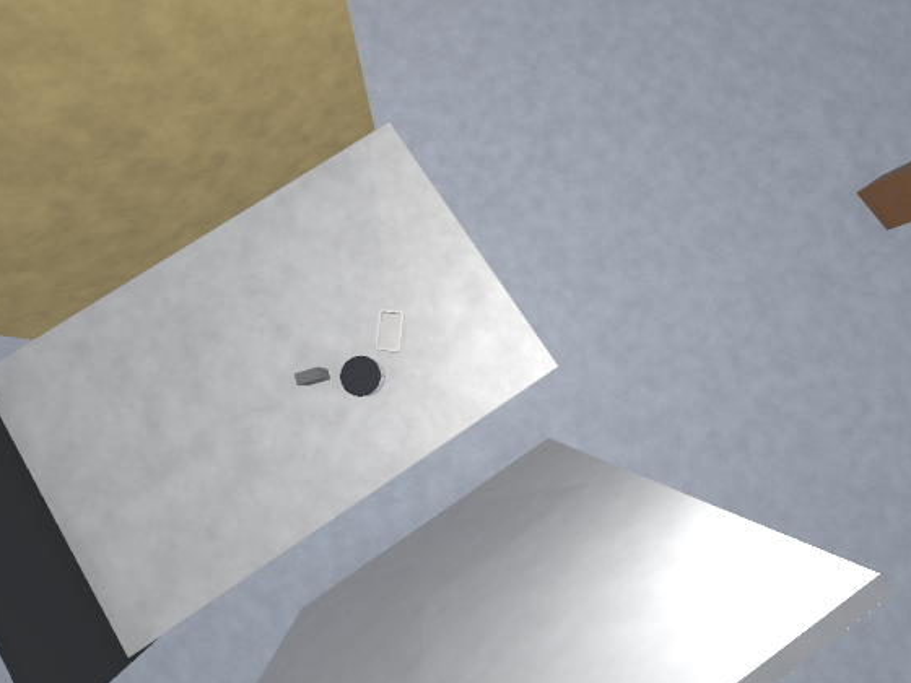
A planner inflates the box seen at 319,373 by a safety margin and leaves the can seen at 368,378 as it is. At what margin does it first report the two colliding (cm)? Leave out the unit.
3.8
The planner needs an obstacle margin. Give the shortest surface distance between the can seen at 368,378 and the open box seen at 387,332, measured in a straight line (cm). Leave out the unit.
2.1
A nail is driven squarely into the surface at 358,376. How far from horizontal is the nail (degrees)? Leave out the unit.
90
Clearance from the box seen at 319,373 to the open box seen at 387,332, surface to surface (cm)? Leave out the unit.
10.7
